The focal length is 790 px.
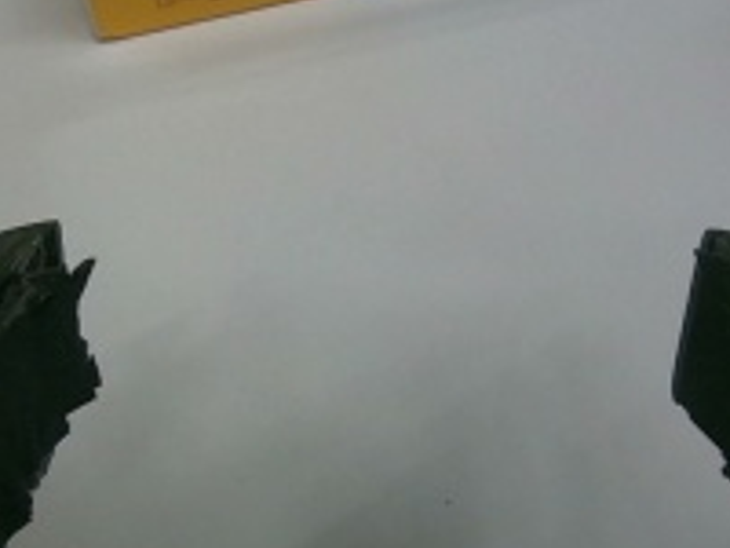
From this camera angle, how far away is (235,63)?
0.208 m

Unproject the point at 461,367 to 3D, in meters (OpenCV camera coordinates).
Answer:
(0.018, 0.018, 0.157)

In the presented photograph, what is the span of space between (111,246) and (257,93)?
0.059m

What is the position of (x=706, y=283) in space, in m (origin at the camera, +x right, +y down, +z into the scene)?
(0.039, 0.001, 0.096)

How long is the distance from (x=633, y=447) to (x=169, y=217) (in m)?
0.106

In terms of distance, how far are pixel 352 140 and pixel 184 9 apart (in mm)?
64

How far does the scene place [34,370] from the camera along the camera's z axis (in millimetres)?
84

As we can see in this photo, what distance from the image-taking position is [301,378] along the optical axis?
15.3 centimetres

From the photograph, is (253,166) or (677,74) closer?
(253,166)

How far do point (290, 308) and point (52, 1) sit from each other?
128 mm

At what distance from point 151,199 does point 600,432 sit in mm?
106

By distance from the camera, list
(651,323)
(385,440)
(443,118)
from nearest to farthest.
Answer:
(385,440) < (651,323) < (443,118)

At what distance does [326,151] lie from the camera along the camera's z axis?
0.624 feet

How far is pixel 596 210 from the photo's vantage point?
18.5 centimetres

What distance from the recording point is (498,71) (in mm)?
213

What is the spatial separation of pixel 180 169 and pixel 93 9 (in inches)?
2.17

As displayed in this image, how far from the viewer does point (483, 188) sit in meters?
0.187

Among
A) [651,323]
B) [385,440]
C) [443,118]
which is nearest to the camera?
[385,440]

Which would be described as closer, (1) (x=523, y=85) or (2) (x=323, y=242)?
(2) (x=323, y=242)

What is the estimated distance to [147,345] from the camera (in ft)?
0.507

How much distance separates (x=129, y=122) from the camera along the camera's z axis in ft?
0.630

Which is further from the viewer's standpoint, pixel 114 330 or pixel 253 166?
pixel 253 166

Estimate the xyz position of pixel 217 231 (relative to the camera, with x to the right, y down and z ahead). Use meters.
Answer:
(-0.033, -0.009, 0.173)
